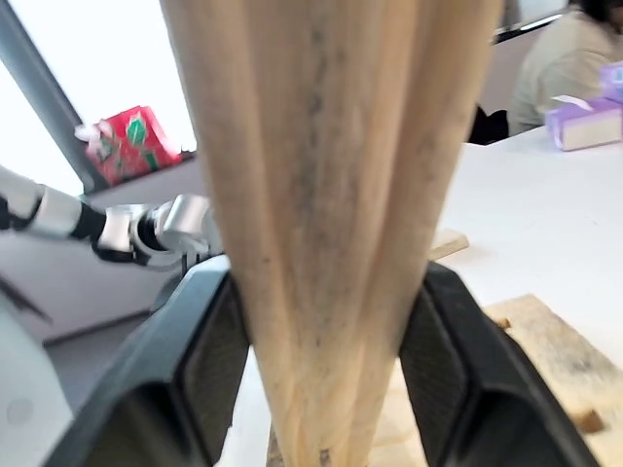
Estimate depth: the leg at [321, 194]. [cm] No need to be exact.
6
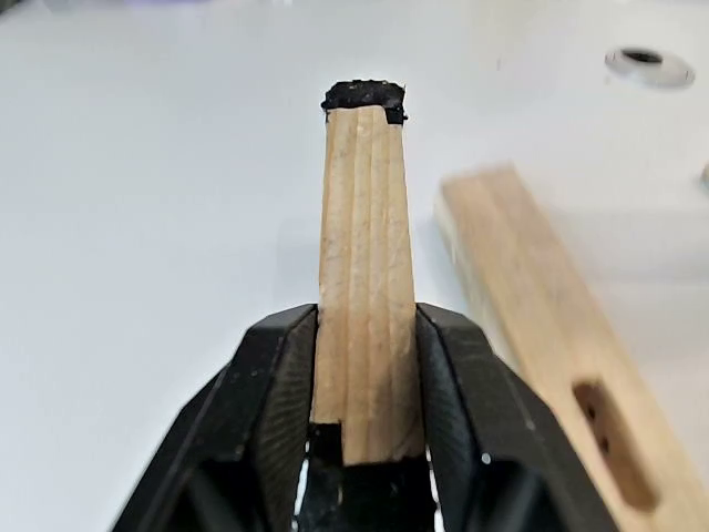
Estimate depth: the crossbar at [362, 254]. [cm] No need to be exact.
10
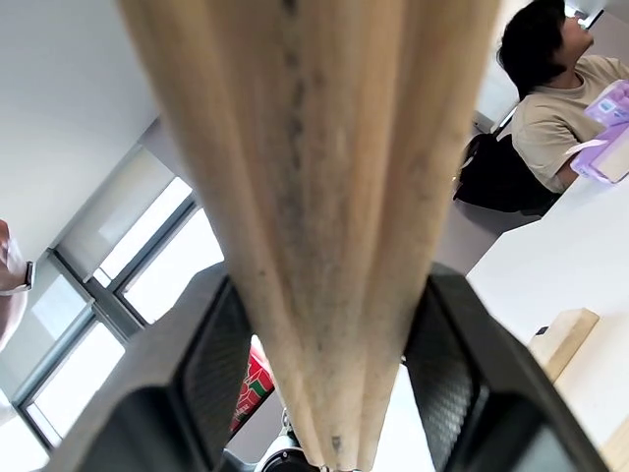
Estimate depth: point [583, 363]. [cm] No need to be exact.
30
